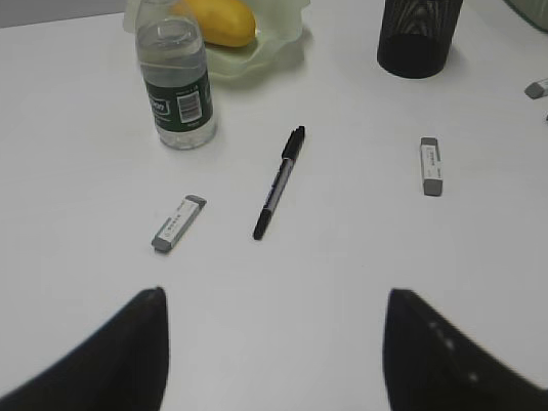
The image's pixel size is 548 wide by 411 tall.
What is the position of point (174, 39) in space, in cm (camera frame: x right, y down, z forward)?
(-8.2, -13.7, 41.3)

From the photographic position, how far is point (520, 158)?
47.8 cm

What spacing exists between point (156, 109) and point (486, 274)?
0.31m

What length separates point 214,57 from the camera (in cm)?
53.7

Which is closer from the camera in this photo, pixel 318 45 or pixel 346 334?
pixel 346 334

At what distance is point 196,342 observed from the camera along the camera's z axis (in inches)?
14.45

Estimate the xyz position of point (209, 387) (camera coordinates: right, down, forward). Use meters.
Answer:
(-0.044, 0.124, 0.347)

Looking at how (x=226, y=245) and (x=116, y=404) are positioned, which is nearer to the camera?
(x=116, y=404)

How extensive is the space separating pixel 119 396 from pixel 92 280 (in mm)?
337

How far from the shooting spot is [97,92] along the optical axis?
55.7cm

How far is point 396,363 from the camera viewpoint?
0.11m

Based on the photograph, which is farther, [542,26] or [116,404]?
[542,26]

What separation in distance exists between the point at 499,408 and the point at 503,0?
708 mm

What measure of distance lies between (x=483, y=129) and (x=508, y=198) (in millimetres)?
89

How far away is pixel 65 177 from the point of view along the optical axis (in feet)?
1.56

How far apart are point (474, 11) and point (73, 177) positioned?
1.718 ft

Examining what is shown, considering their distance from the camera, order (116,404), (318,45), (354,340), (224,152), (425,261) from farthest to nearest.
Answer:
(318,45)
(224,152)
(425,261)
(354,340)
(116,404)

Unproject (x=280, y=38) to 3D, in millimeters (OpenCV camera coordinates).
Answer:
(7, -196, 588)

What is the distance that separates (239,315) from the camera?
0.38 metres

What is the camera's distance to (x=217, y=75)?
0.56m

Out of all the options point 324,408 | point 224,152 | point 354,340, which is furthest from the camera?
point 224,152

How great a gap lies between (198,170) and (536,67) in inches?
15.48

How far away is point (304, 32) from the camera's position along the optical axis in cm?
62.5
